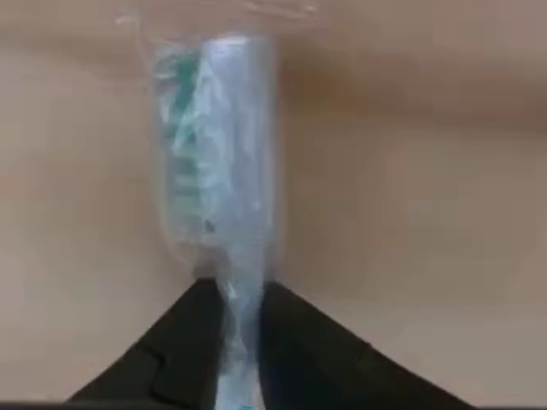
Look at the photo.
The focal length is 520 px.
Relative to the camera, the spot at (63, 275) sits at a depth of 10.5 centimetres.
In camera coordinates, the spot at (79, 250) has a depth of 10.4 centimetres.
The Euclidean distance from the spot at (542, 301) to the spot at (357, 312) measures 3.6 centimetres.
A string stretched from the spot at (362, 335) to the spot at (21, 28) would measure 9.0 centimetres.
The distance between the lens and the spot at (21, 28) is 9.1 centimetres.
